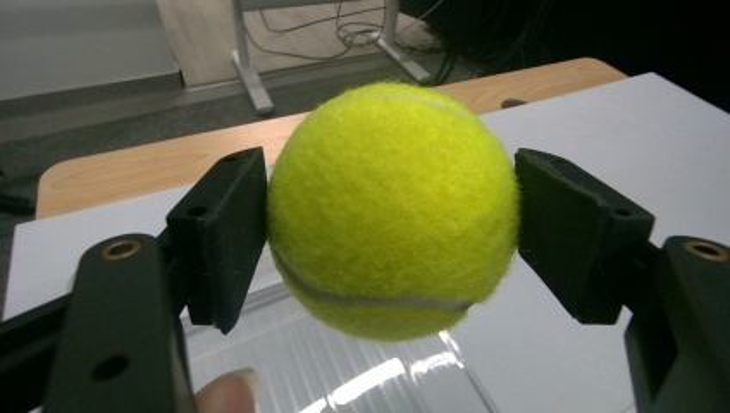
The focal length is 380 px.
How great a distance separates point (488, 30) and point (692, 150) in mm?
1549

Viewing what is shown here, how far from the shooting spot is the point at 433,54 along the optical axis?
83.03 inches

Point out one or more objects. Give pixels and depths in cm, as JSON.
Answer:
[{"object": "yellow-green tennis ball", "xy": [391, 207], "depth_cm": 6.6}]

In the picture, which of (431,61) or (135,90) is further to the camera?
(431,61)

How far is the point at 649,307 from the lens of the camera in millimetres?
68

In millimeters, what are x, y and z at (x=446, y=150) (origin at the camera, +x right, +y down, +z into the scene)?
(15, -11, 70)

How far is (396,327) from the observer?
0.078 m

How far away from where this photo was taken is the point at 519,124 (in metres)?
0.445

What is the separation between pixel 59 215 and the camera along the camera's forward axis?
33.1 centimetres

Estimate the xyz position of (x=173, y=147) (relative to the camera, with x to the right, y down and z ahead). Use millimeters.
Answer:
(-209, -65, 405)

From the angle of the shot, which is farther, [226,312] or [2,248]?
[2,248]

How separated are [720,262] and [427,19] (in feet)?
7.598

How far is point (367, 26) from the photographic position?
2.308 meters

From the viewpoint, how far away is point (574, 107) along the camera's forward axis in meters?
0.487

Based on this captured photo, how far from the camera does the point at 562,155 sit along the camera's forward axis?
411 mm

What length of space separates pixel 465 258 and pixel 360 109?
0.035 m

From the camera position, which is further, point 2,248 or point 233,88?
point 233,88

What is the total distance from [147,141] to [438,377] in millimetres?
1506
